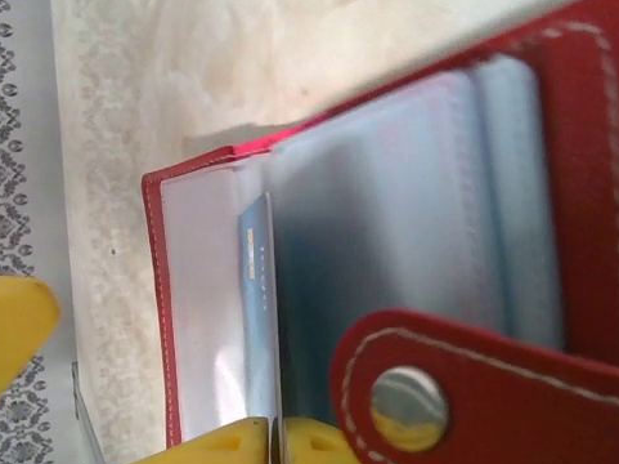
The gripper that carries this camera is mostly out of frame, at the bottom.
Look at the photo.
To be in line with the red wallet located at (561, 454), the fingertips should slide 27 millimetres right.
